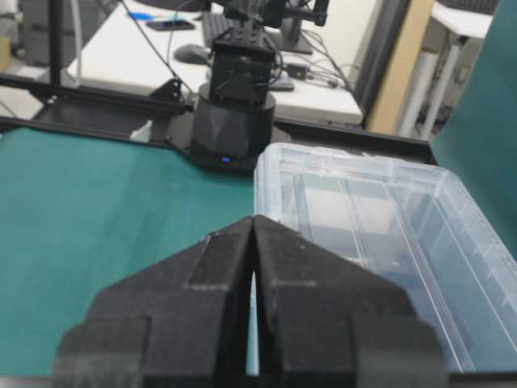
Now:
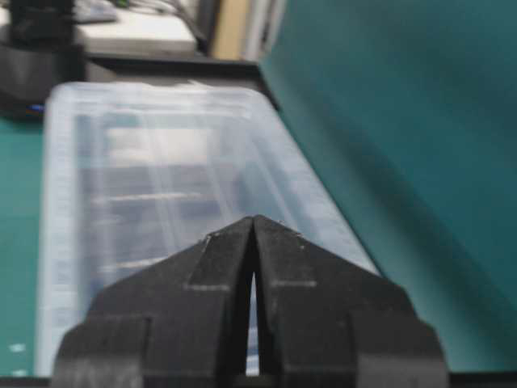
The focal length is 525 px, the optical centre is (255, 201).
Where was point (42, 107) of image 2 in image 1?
[231, 161]
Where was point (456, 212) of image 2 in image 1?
out of view
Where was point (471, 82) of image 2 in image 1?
out of view
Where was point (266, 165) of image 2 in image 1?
[455, 245]
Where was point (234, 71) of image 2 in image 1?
[404, 148]
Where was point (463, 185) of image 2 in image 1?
out of view
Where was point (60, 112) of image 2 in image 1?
[267, 168]
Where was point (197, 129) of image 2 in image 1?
[384, 200]
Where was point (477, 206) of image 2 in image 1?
out of view
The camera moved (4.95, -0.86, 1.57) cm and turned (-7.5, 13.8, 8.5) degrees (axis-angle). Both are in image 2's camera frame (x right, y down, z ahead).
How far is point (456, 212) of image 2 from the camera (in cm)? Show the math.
In image 1: out of view, so can't triangulate
Estimated depth ≈ 51.4 cm
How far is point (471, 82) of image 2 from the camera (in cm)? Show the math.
In image 1: out of view, so can't triangulate
Estimated depth ≈ 49.9 cm
